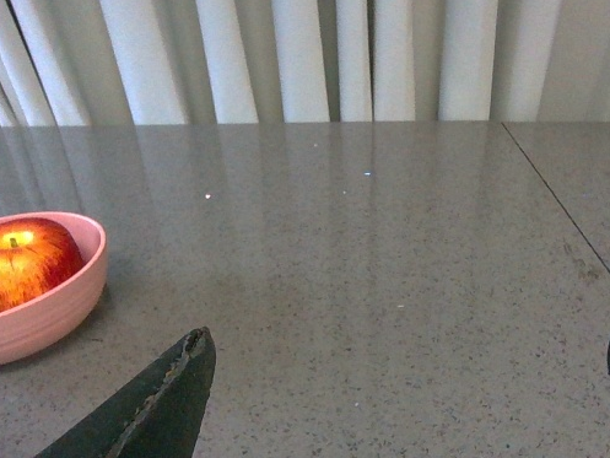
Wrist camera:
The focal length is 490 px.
(1) What is the lateral distance, with direction, from the gripper tips to the apple?
Solution: The arm's lateral step to align the jaws with the apple is 23.1 centimeters left.
(2) Find the gripper displacement, left-right and up-down in the camera view, that aligns it with the bowl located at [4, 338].
Solution: To center the bowl on the tool axis, the gripper moves 21.7 centimeters left and 13.0 centimeters down.
(3) In the approach direction, what's the distance between the fingertips and the bowl?
Solution: The approach depth from the fingertips to the bowl is about 13.8 centimeters.
(4) If the hand keeps moving straight where it points, how far until the fingertips are level with the apple?
Solution: Depth-wise, along the approach, the apple lies in front of the fingers by 18.8 centimeters.
